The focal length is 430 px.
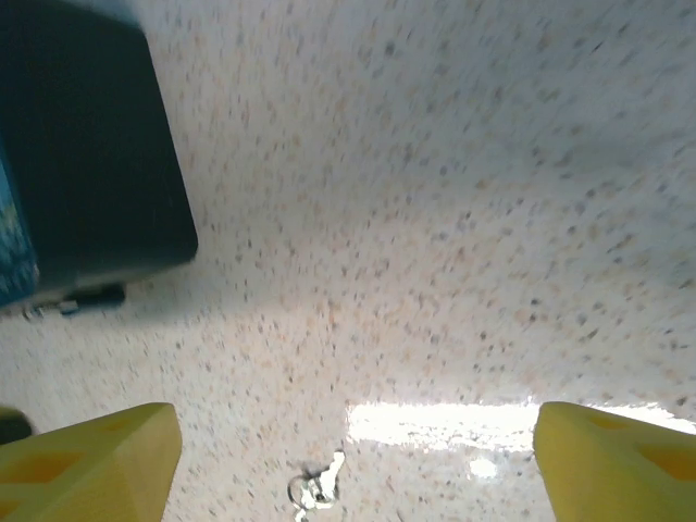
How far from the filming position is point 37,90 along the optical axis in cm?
15.8

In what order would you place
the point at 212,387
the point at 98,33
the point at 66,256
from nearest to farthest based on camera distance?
the point at 66,256 < the point at 98,33 < the point at 212,387

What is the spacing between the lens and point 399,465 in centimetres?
17.3

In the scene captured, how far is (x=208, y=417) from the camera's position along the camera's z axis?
228mm

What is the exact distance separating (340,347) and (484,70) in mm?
116

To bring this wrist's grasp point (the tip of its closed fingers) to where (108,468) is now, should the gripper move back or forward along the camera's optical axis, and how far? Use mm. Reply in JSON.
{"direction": "back", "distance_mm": 24}

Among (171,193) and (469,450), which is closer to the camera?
(469,450)

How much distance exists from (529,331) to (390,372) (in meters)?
0.055

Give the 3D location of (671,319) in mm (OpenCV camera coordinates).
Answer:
(92, 15, 121)

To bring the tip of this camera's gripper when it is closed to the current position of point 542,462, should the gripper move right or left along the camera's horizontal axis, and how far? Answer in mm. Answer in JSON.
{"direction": "right", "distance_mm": 40}

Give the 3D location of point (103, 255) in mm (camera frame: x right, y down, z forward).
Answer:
(-99, -4, 170)

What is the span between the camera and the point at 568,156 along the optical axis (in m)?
0.127

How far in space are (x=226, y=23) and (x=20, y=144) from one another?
0.095 metres

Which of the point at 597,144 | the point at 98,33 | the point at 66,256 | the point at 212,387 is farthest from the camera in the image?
the point at 212,387

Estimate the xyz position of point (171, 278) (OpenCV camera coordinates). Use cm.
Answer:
(-9.5, 0.7, 22.6)

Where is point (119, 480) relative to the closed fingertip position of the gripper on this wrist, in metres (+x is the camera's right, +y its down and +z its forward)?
(-0.041, 0.002, -0.021)

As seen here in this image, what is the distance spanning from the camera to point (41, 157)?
15.5cm

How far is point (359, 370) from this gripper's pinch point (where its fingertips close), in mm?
84

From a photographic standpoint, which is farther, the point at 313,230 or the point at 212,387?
the point at 212,387

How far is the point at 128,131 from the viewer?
18.9 centimetres

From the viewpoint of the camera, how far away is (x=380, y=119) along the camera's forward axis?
0.155 metres

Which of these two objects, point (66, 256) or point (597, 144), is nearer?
point (597, 144)

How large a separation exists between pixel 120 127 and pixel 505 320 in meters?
0.178

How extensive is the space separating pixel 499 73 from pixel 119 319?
0.243 meters

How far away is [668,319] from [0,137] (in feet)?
0.728

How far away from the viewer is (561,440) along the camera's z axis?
0.082m

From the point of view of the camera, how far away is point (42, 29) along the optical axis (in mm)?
165
